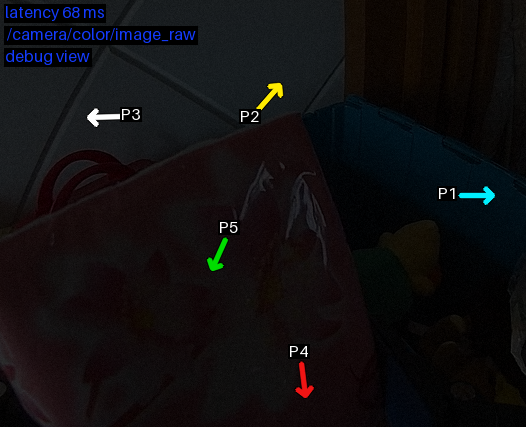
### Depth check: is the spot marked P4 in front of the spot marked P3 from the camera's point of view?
yes

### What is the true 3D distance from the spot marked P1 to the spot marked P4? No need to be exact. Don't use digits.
forty-six centimetres

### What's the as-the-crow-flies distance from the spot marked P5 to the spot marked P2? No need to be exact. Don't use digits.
sixty-nine centimetres

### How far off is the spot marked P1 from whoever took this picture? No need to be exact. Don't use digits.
forty-one centimetres

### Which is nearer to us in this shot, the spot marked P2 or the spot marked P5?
the spot marked P5

